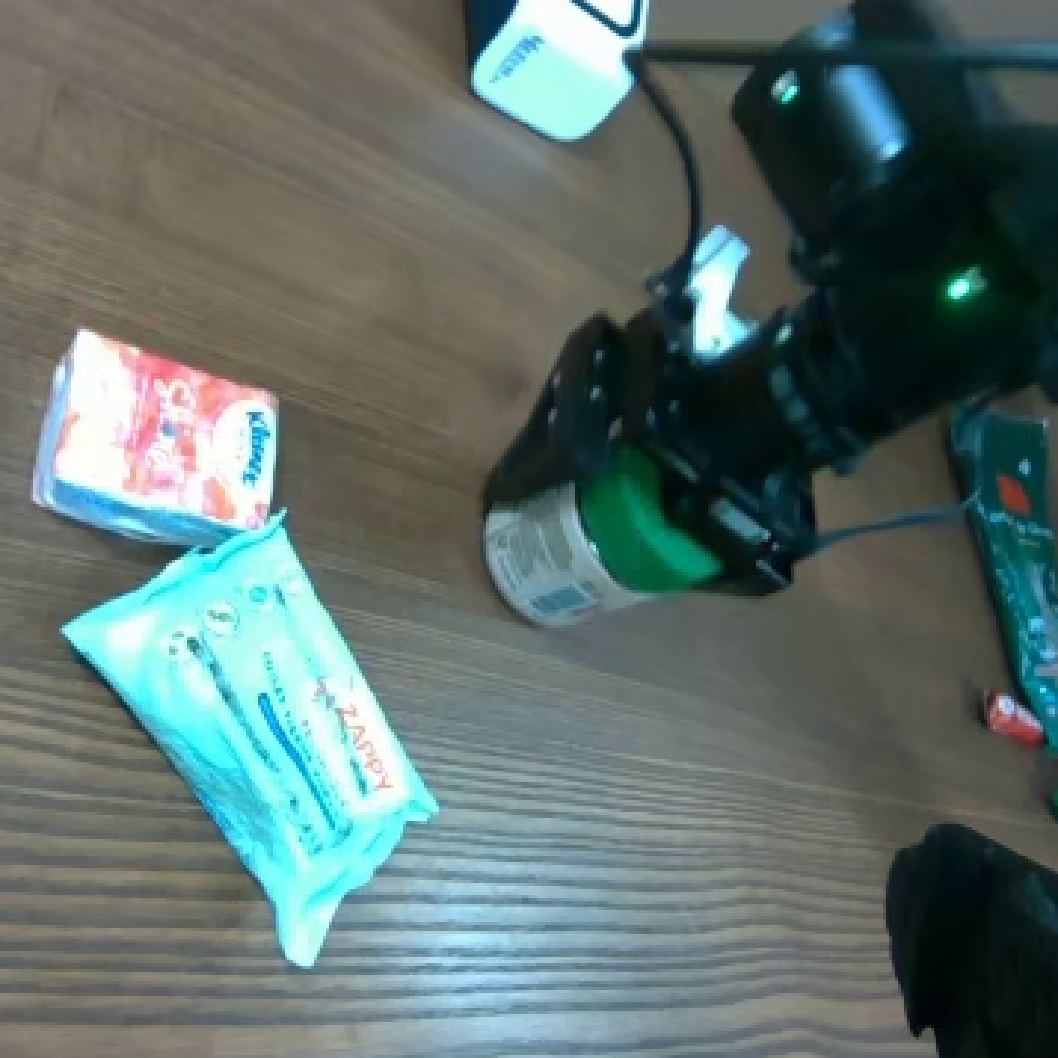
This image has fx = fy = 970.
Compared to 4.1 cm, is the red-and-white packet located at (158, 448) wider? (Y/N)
Y.
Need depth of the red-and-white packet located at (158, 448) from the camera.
About 30.4 cm.
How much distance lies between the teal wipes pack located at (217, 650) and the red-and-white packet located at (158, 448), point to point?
About 6.7 cm.
